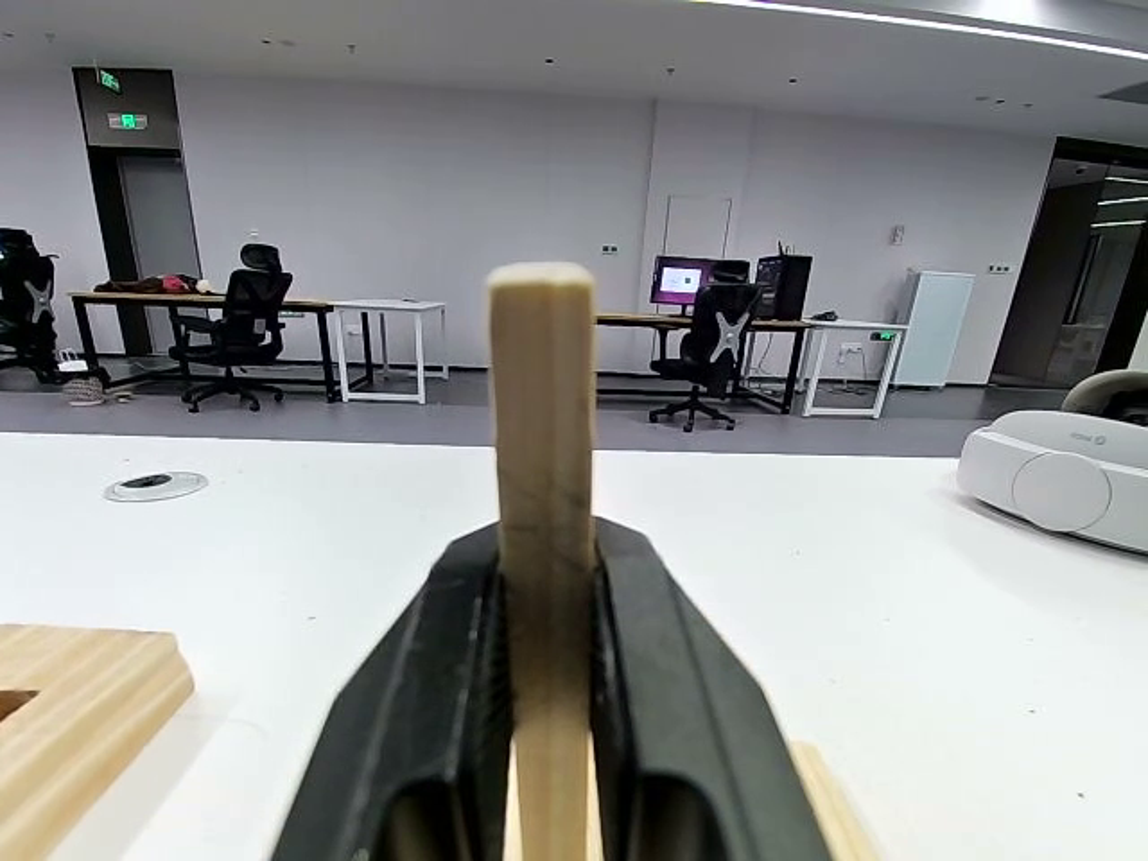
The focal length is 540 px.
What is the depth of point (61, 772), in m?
0.149
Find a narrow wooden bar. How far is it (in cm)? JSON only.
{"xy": [546, 449], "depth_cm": 6.9}
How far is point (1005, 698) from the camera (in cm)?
23.1
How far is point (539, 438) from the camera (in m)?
0.069
